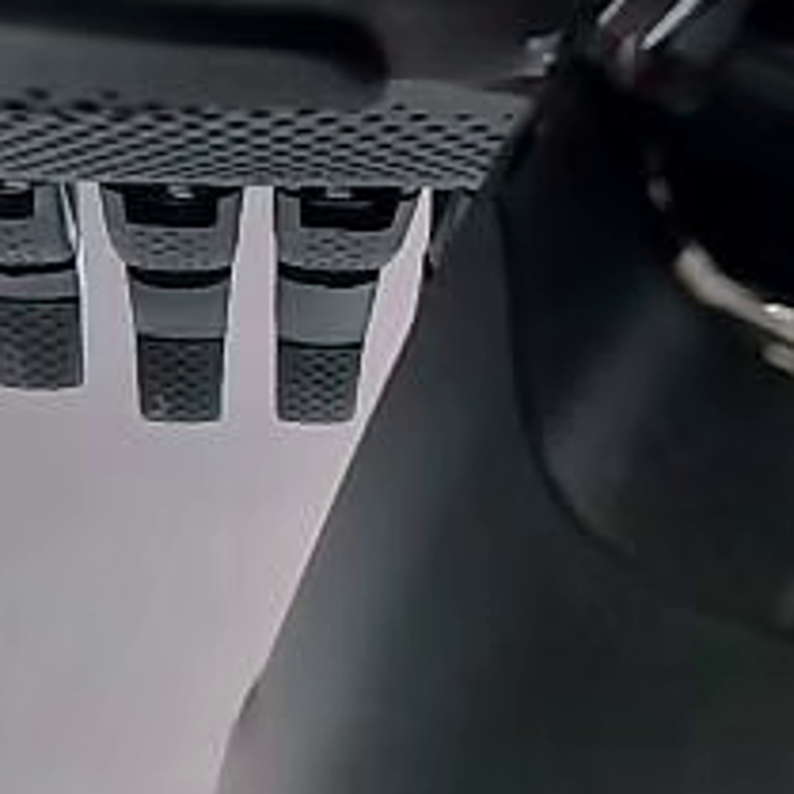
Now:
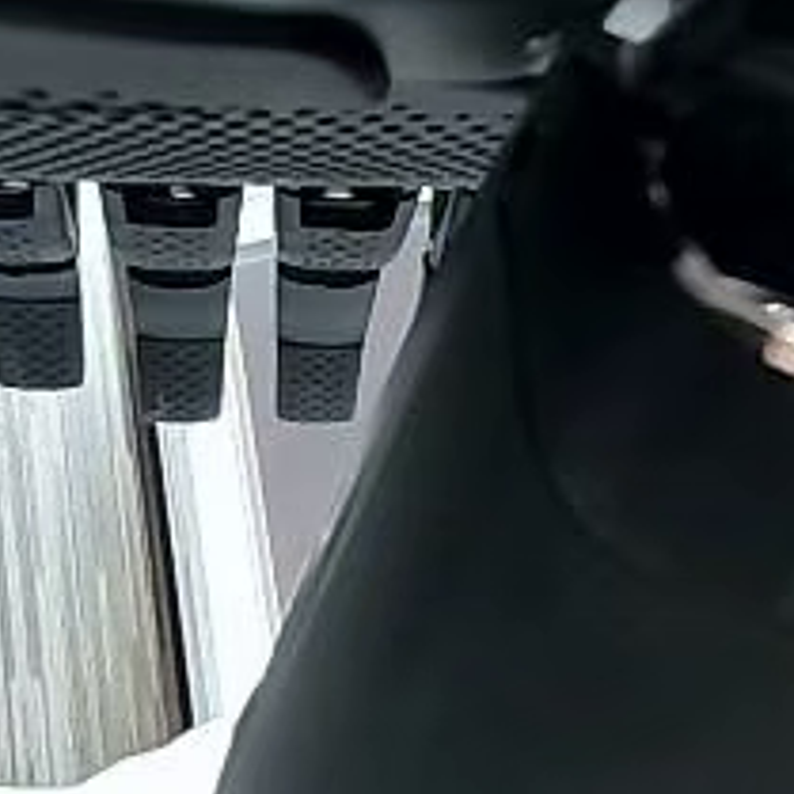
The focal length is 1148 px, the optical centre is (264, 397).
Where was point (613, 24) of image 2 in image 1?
on the gripper
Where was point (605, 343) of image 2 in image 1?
on the gripper
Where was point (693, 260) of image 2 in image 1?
on the gripper
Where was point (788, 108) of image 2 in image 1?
on the gripper
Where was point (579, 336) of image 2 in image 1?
on the gripper
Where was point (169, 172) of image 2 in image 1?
on the gripper
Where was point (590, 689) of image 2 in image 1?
on the gripper
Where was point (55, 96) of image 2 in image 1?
on the gripper
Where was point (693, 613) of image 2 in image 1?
on the gripper
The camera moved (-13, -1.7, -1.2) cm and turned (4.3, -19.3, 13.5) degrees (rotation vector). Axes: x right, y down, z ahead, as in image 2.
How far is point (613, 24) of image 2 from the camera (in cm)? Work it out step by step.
Match in image 1: it moves with the camera, so can't triangulate
Depth by eye ≈ 6.3 cm
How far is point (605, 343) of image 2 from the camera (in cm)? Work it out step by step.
Match in image 1: it moves with the camera, so can't triangulate
Depth by eye ≈ 6.1 cm
